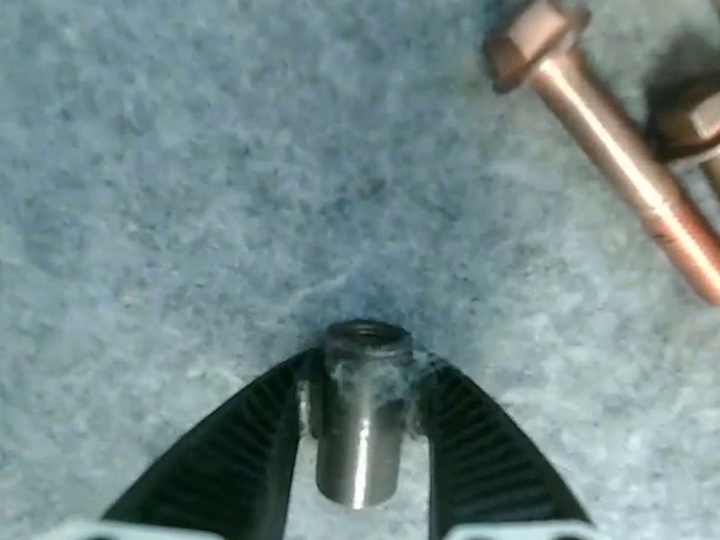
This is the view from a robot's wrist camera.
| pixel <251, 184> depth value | 108 mm |
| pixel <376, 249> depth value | 112 mm |
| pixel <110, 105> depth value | 104 mm |
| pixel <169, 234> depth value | 110 mm |
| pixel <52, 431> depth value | 121 mm |
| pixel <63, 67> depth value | 102 mm |
